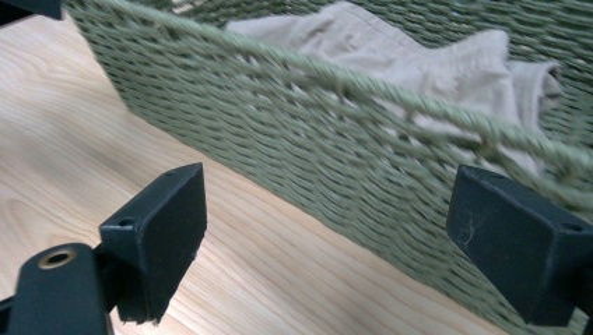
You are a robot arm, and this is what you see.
Q: How far is the cloth seen at (x=432, y=56) from where the picture was taken? Tell me briefly.
A: Around 10.9 inches.
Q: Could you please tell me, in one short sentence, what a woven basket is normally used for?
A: It is normally used for storing or carrying things.
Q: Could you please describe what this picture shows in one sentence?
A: A dark two-fingered gripper is positioned over a light wooden surface, in front of a green woven basket with a pale grey cloth inside.
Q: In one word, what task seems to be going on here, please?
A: Tidying
Q: please estimate depth for the basket wall seen at (x=315, y=140)
Answer in a sentence.
A: It's 5.9 inches away.
